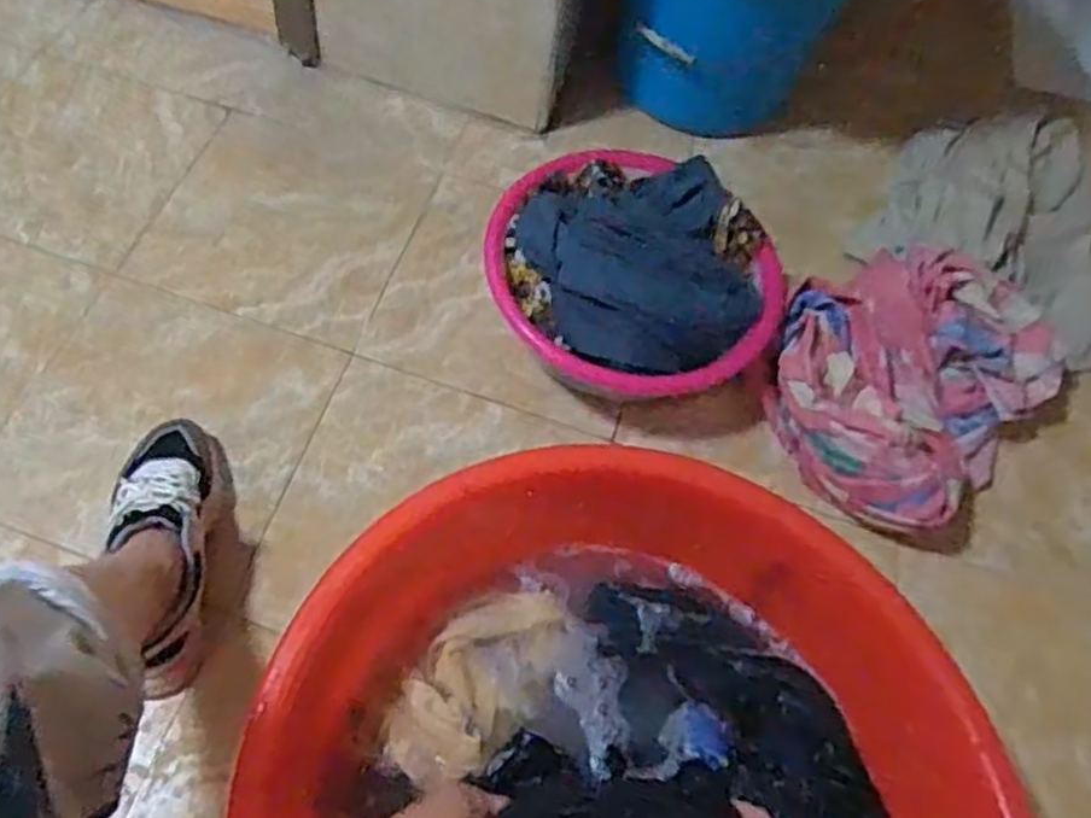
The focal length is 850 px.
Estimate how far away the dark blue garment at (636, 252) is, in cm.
89.7
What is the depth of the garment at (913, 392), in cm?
90.5
